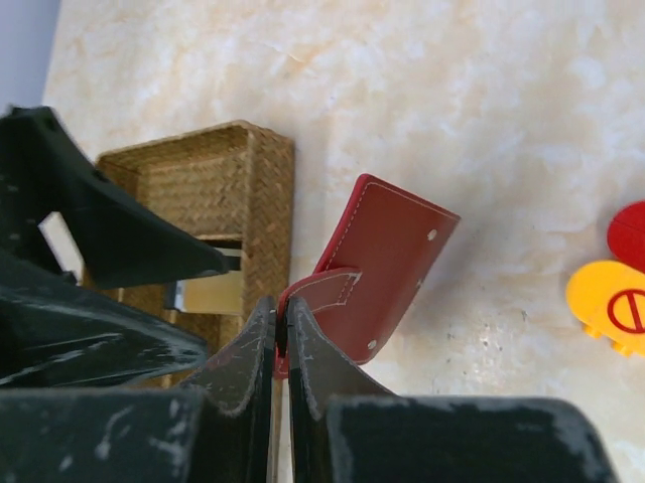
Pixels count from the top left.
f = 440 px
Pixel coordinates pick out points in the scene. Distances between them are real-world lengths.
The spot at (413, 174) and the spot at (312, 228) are 10.1 cm apart.
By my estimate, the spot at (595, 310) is 24.8 cm from the camera.
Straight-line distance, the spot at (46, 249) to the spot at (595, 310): 29.8 cm.
